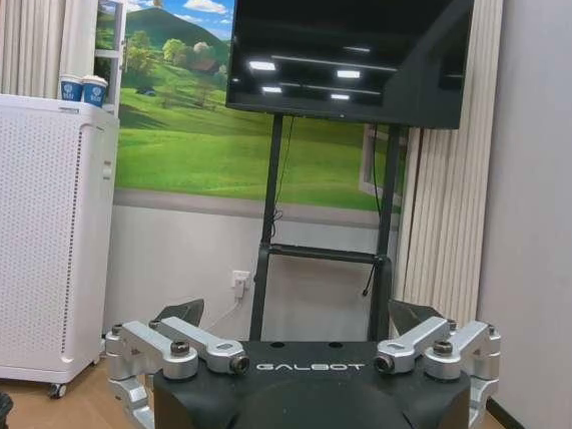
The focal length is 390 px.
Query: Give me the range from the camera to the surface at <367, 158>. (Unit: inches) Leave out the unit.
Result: 74
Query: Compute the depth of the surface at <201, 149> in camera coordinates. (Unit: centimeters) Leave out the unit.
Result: 186
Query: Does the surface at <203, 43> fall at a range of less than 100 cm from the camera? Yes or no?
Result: No
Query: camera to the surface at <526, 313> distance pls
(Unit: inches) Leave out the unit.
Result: 59
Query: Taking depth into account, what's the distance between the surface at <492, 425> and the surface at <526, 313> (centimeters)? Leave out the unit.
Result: 47
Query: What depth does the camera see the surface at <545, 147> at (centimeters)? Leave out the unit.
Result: 147
